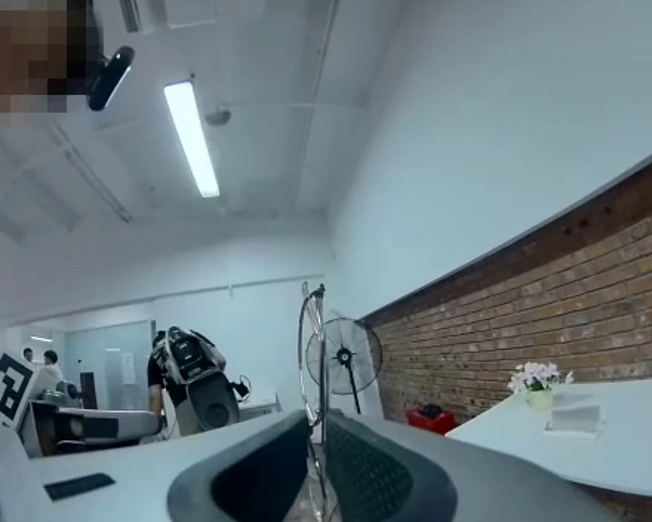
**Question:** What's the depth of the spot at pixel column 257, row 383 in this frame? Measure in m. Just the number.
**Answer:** 2.234

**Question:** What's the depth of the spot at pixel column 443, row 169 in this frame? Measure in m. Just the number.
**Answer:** 1.164

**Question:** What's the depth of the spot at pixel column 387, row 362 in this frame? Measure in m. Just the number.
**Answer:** 2.147

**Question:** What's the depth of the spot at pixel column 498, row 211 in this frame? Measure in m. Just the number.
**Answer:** 0.872

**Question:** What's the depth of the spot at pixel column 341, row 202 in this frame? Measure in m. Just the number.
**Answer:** 2.643

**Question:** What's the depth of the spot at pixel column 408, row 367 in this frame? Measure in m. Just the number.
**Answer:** 1.796

